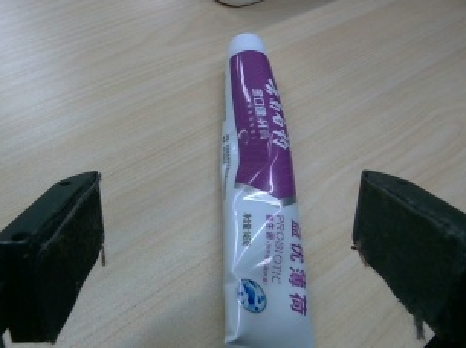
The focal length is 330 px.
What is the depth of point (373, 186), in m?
0.086
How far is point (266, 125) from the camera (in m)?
0.175
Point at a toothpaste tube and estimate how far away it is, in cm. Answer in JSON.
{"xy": [265, 278], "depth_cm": 12.8}
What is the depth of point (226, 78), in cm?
21.5
